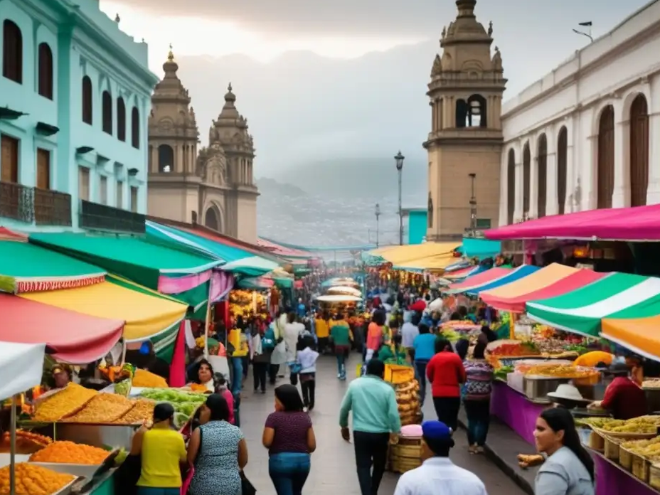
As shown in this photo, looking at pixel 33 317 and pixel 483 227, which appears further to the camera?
pixel 483 227

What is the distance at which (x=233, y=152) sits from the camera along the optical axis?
67525 mm

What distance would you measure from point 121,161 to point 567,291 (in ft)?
50.4

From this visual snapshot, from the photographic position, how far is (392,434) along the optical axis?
11.6 meters

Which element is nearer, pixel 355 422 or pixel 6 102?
pixel 355 422

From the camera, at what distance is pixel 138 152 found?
96.2ft

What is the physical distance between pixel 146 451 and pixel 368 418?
107 inches

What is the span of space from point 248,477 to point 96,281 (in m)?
3.32

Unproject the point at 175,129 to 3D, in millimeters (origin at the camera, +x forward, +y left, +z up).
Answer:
(53406, 8473, 6447)

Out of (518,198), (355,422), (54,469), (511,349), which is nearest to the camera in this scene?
(54,469)

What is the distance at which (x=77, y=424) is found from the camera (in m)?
9.61

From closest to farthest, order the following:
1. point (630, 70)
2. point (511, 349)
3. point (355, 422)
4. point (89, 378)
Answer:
1. point (355, 422)
2. point (89, 378)
3. point (511, 349)
4. point (630, 70)

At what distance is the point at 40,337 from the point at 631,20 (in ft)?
67.2

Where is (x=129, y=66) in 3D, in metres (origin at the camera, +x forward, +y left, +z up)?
(26.71, 5.50, 4.96)

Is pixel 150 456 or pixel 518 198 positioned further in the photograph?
pixel 518 198

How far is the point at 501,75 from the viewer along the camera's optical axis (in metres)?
43.9

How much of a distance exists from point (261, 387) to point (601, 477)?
12.4m

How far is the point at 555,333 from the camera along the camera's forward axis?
20420 mm

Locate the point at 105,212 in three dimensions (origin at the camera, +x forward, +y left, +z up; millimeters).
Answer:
(23614, 5433, 852)

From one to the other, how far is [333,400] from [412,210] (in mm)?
41363

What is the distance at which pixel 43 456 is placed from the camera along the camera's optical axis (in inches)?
339

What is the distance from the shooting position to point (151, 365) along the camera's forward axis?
15104 millimetres

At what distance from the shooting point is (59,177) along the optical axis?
69.2ft
